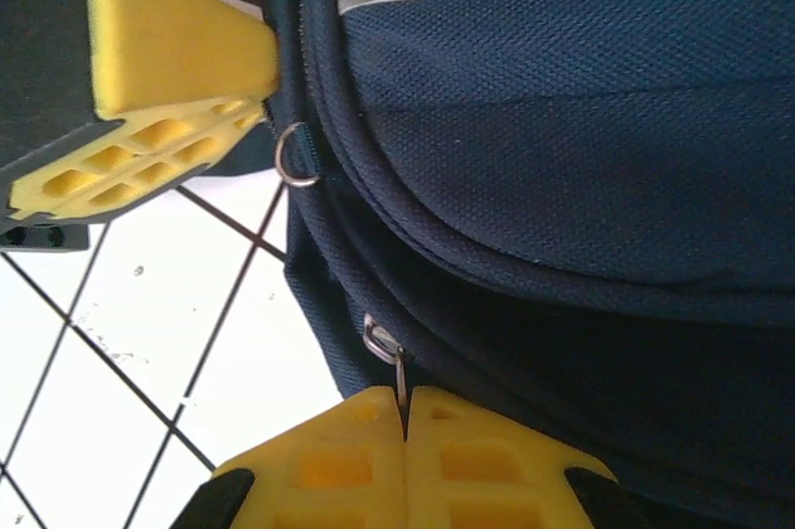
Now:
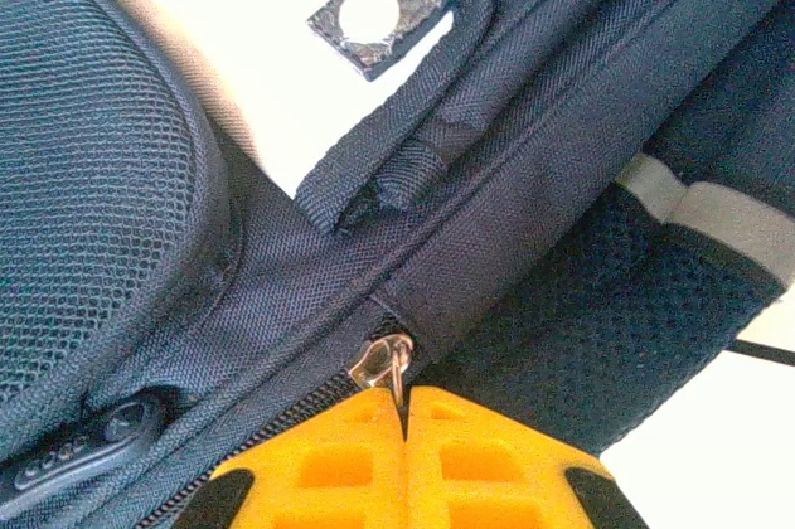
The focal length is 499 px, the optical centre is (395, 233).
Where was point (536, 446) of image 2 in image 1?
on the gripper
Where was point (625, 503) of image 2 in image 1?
on the gripper
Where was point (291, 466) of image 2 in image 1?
on the gripper
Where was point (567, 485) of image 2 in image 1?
on the gripper
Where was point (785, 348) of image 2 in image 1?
out of view
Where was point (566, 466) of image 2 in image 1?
on the gripper
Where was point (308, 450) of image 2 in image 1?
on the gripper
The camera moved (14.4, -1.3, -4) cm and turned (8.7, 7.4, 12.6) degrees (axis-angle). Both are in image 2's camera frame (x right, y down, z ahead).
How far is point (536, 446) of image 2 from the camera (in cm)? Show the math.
Same point in image 1: it moves with the camera, so can't triangulate
Estimated depth ~ 6.8 cm
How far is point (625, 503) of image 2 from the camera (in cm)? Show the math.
Same point in image 1: it moves with the camera, so can't triangulate
Estimated depth ~ 5.6 cm
